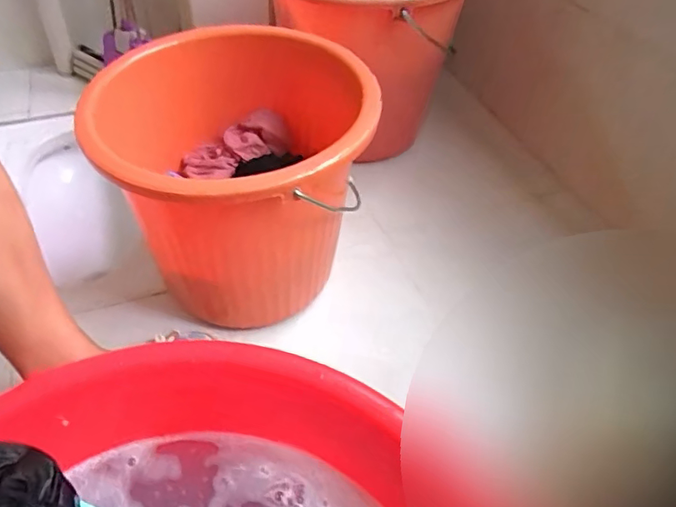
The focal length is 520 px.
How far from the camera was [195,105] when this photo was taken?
0.77 m

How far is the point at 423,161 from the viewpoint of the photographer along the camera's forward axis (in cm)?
100.8

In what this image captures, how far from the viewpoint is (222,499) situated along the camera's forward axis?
522 millimetres

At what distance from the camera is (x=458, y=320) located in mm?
801

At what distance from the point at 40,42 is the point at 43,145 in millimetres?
257

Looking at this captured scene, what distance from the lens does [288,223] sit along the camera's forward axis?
60.9 cm

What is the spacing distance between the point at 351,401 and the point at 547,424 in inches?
12.08

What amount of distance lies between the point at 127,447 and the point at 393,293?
1.508 ft

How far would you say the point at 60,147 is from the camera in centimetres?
104.9

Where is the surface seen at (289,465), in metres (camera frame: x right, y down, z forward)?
(-0.053, 0.221, 0.545)

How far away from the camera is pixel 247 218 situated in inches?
23.05

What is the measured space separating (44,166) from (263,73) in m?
0.62

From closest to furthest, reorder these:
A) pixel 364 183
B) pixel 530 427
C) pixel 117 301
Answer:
pixel 530 427
pixel 117 301
pixel 364 183

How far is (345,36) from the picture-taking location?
0.79 metres

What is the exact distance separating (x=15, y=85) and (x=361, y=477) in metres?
1.14

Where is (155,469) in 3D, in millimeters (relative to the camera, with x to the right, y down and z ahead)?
(-193, 227, 532)

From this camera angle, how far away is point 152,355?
1.626ft

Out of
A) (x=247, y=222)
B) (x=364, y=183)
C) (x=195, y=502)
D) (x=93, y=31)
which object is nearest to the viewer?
(x=195, y=502)

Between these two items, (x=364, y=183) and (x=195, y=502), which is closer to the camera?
(x=195, y=502)

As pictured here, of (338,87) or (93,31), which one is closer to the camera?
(338,87)

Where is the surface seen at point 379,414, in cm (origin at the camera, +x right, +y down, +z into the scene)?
(3.6, 14.6, 48.7)

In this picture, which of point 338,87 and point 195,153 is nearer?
point 338,87

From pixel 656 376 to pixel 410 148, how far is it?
1.806 feet
